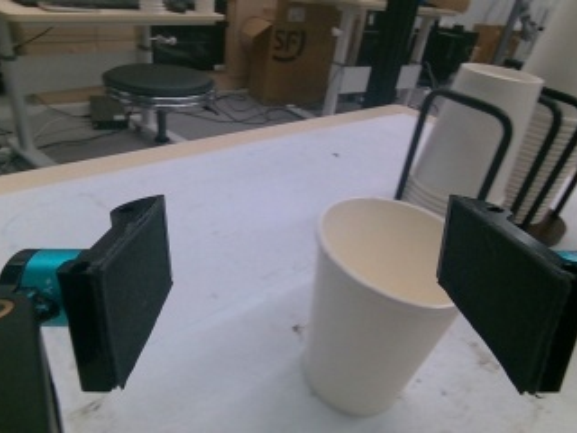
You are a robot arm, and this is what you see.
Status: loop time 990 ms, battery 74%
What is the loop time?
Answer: 990 ms
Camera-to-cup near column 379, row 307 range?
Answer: about 148 millimeters
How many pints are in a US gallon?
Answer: There are 8 US pints in a US gallon.
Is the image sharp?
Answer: No, it looks somewhat soft and grainy.
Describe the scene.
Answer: A pale paper cup stands on a white tabletop between two black gripper fingers. Stacks of similar cups sit by black wire frames on the right. Behind the table are a round black stool, cardboard boxes, desks and cables on the floor.
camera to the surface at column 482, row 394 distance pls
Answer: about 223 millimeters
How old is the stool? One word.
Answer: Unknown
